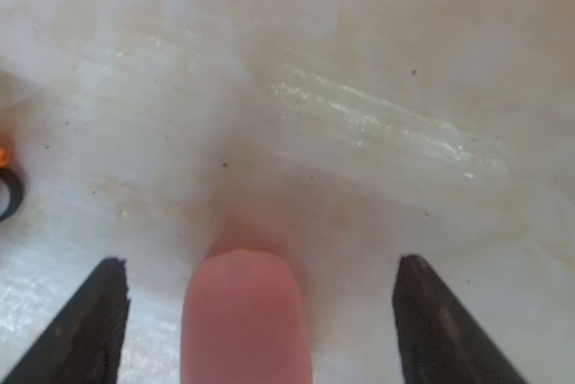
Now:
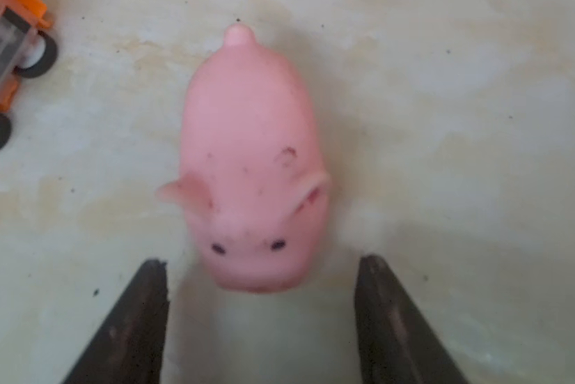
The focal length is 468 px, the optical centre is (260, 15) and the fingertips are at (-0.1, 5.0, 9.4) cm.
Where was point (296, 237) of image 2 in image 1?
out of view
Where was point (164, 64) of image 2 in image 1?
[147, 210]
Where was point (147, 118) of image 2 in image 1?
[134, 269]
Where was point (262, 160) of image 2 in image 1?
out of view
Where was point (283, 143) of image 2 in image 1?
out of view
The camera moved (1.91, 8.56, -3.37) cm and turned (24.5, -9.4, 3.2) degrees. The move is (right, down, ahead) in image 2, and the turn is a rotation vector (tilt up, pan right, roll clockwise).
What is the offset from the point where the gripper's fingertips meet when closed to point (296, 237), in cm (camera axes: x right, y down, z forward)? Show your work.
Match in image 1: out of view, so can't triangulate
Depth by eye ~ 8.6 cm
Right of the camera ~ 0.7 cm
Down from the camera ~ 3.8 cm
Offset = (right, down, depth) - fingertips = (0.7, 3.8, 8.6) - (-0.1, 5.0, 9.4) = (0.8, -1.2, -0.8) cm
Between the fingers? maybe
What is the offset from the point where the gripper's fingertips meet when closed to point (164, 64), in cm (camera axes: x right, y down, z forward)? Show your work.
Match in image 1: (147, 210)
Lens distortion: small
With the camera's turn undone = (147, 210) rotated by (-24.5, 9.4, -3.2) degrees = (223, 514)
Disparity in y = 514 - 64 = 450 px
Pixels from centre = 514 - 15 = 499 px
Depth = (focal length * move down - pixels from centre * move ahead) / disparity = (468 * 8.56 - 499 * (-3.37)) / 450 = (4006.08 - (-1681.63)) / 450 = 5687.71 / 450 = 12.6 cm
Right of the camera = (x - centre x) * depth / focal length = (164 - 260) * 12.6 / 468 = -2.6 cm
Down from the camera = (y - centre y) * depth / focal length = (64 - 15) * 12.6 / 468 = 1.3 cm
Offset = (right, down, depth) - fingertips = (-2.6, 1.3, 12.6) - (-0.1, 5.0, 9.4) = (-2.5, -3.7, 3.2) cm
Between the fingers? no
